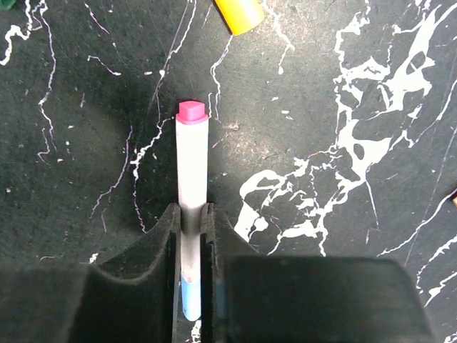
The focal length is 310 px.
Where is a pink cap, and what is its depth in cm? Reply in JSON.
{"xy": [192, 116], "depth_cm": 12.5}
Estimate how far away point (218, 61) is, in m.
0.121
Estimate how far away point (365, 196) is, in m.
0.158
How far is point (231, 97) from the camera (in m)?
0.129
